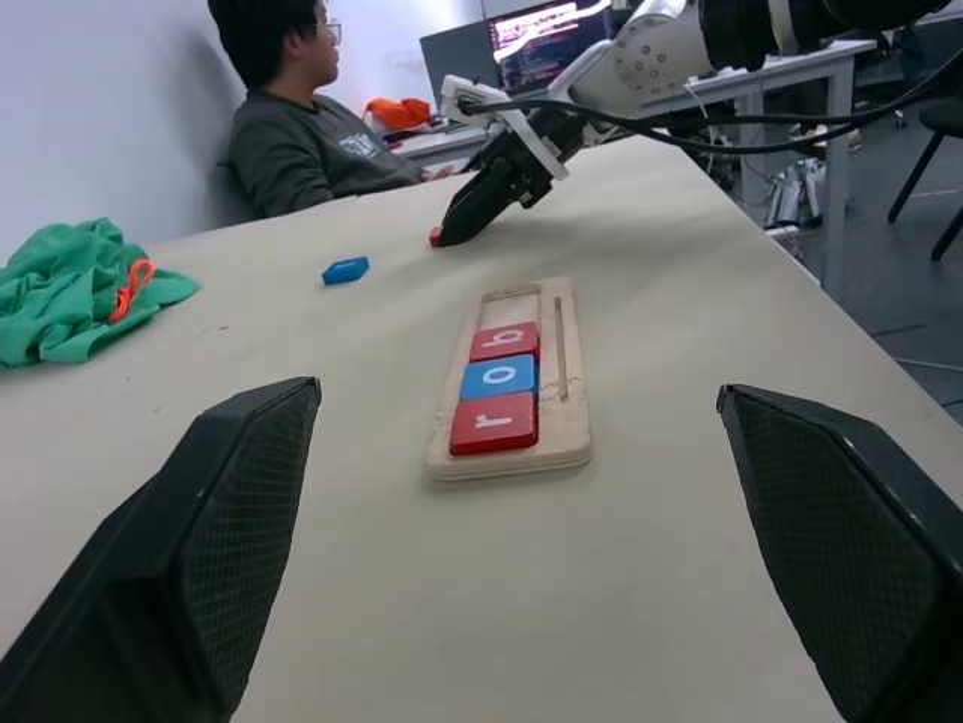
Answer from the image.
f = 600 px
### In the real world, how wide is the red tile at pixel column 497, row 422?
3.0 cm

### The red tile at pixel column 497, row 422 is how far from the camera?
21.3 cm

